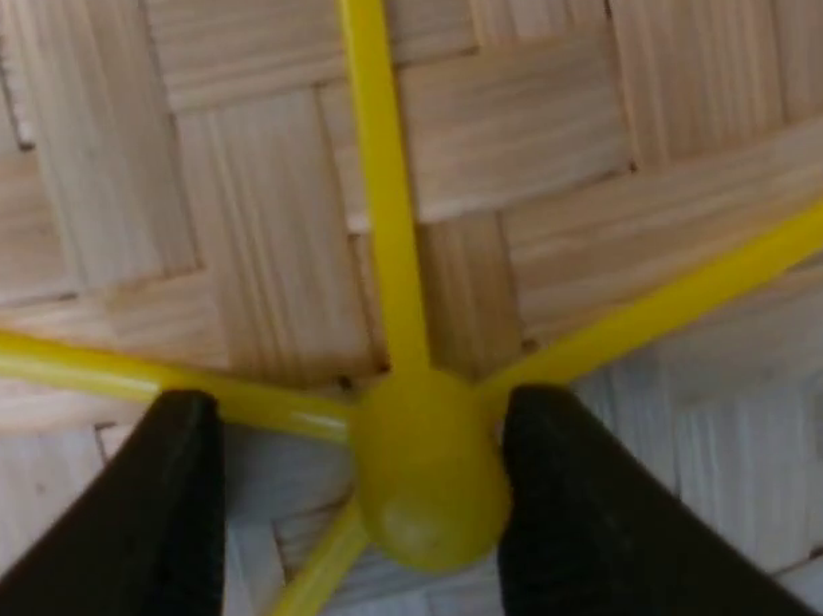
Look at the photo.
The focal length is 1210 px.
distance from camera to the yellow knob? 0.112 m
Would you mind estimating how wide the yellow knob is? 0.014 m
